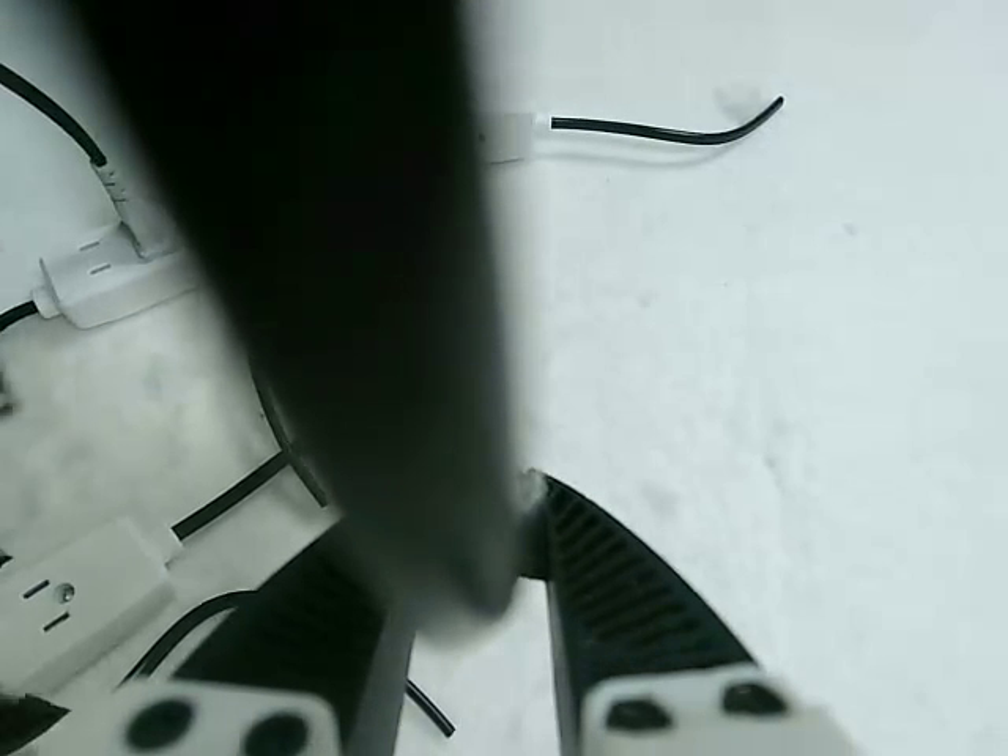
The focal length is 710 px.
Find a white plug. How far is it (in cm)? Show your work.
Position in the image: (74, 602)
Endpoints: (39, 562), (104, 653)
Apparent size = √((104 − 39)² + (653 − 562)²) = 112 px
Actual size ≈ 3.3 cm
Distance from the camera = focal length × actual size ÷ apparent size = 710 × 3.3 ÷ 112 = 20.9 cm
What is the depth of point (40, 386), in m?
0.248
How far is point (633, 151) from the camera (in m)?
0.319
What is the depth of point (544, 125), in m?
0.322
